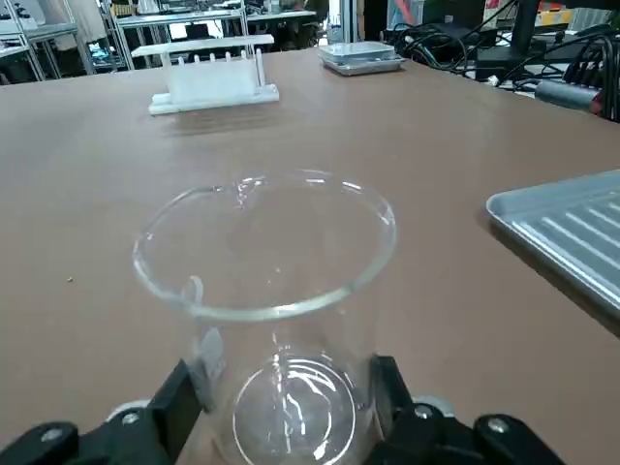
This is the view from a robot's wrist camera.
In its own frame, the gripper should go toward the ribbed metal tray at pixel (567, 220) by 19.9cm to the right and 5.0cm up.
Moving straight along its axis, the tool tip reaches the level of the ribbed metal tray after 12.9cm.
